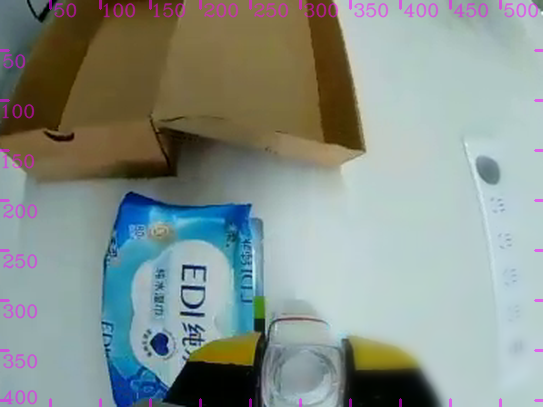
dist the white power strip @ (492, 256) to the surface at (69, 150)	40.8 centimetres
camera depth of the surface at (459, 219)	26.6 centimetres
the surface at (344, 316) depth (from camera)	23.2 centimetres
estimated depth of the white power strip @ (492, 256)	25.6 centimetres
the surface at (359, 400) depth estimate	6.3 centimetres
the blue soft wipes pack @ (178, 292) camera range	19.5 centimetres
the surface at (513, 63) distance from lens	37.1 centimetres
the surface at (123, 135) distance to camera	18.5 centimetres
